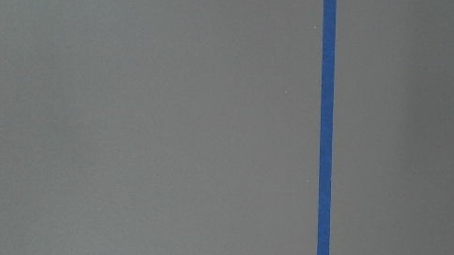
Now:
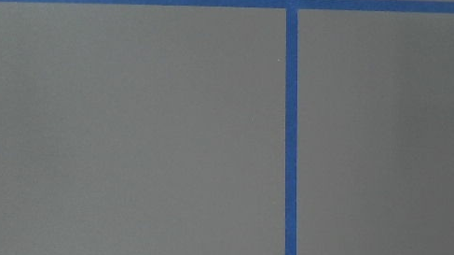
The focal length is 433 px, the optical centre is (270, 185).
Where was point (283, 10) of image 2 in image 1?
out of view
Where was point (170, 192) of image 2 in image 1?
[198, 168]
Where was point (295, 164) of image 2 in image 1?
[330, 140]
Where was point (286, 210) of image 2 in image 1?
[320, 189]
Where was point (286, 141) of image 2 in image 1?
[321, 115]
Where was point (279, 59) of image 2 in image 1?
[315, 26]
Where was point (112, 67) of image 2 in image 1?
[138, 34]
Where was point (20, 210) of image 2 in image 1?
[43, 184]
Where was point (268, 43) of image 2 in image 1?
[304, 9]
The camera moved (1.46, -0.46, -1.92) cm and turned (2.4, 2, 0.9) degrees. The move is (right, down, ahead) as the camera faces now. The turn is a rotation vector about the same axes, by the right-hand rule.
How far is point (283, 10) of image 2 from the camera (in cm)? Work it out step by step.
In image 1: out of view, so can't triangulate
Depth ≈ 37.0 cm
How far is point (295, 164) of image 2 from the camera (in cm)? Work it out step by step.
In image 1: (330, 140)
Lens distortion: small
Corrected for the turn = (330, 140) rotated by (-2.4, -2, -0.9) degrees = (314, 158)
Disparity in x = 314 − 295 = 19 px
Pixels from centre = 314 − 270 = 44 px
Depth = (focal length × move right − pixels from centre × move ahead) ÷ disparity = (433 × 1.46 − 44 × (-1.92)) ÷ 19 = (632.18 − (-84.48)) ÷ 19 = 716.66 ÷ 19 = 37.7 cm
